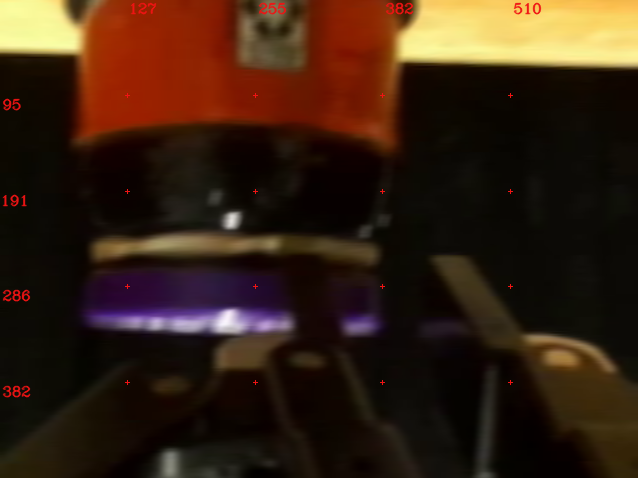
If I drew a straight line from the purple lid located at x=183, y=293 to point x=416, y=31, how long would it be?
11.8 in

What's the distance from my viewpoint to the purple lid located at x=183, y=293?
6.9 in

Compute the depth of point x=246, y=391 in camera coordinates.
5.1 in

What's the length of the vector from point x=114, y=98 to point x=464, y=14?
10.7 in

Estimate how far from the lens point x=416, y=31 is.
17.5 in

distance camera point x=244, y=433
4.8 in

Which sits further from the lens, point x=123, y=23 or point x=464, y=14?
point x=464, y=14

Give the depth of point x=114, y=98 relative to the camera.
7.1 in

